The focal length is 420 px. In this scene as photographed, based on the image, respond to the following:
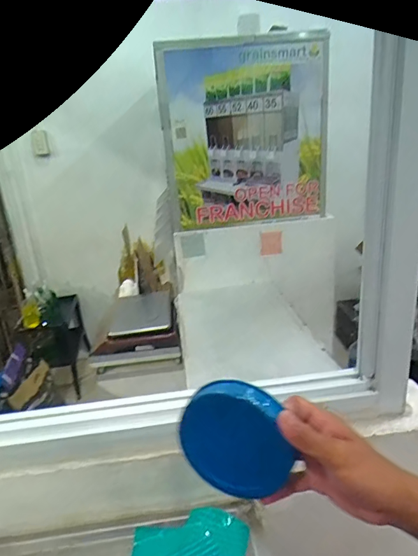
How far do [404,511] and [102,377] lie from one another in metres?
1.333

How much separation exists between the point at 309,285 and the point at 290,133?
1.640 feet

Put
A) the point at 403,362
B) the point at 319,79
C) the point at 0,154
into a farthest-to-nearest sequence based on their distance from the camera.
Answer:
the point at 0,154 > the point at 319,79 > the point at 403,362

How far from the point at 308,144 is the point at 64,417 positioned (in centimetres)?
105.1

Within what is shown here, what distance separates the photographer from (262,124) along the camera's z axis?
126.6 centimetres

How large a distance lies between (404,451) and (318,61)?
3.461 feet

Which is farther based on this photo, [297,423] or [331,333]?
[331,333]

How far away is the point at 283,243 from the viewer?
55.25 inches

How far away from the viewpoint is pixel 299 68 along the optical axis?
1220mm

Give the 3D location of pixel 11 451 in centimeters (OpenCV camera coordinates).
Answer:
(-28.8, 25.4, 61.9)

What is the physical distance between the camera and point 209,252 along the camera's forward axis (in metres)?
1.398

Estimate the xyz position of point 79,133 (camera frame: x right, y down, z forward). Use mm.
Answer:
(-706, -790, 2323)

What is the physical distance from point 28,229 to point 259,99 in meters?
1.785

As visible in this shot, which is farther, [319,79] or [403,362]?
[319,79]

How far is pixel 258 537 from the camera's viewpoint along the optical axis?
607mm

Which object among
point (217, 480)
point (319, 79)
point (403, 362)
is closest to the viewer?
point (217, 480)

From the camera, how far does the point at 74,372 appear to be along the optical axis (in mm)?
2406

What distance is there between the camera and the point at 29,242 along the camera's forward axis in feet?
8.367

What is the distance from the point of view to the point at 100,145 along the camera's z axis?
2.364 m

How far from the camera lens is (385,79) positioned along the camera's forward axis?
0.499m

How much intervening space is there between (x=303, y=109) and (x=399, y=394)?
3.040 feet

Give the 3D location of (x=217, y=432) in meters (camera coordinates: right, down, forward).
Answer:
(0.009, 0.153, 0.420)

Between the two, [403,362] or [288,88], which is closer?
[403,362]
